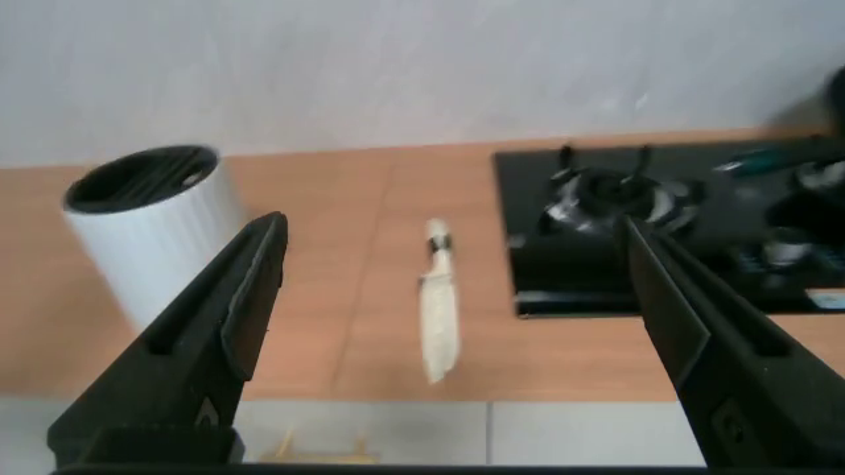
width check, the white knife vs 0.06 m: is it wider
Nope
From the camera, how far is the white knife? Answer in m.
0.482 m
